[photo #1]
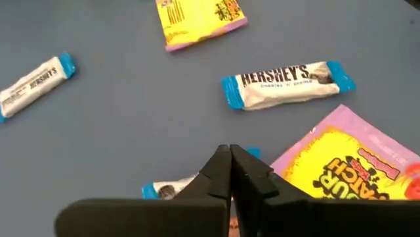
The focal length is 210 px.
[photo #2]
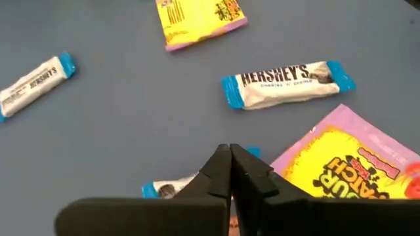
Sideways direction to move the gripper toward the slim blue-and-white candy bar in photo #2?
Left.

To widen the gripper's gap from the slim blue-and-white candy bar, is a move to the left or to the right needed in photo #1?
Right.

